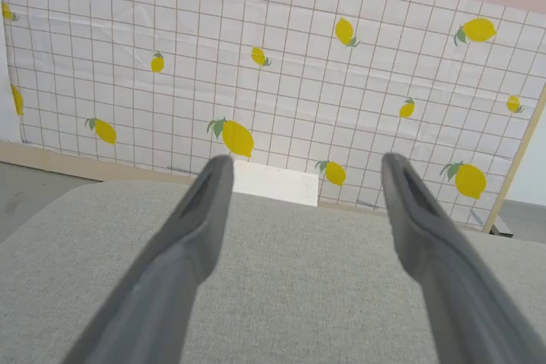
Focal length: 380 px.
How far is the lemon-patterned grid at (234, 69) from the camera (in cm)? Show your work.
Actual size ≈ 126.3 cm
Edge pixels: (6, 28), (527, 123)
Size in pixels = √((527 − 6)² + (123 − 28)²) = 530 px
Depth = focal length × actual size ÷ size in pixels = 380 × 126.3 ÷ 530 = 90.6 cm
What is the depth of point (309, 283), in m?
0.325
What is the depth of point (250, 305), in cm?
29.4
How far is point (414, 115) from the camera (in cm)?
89.6
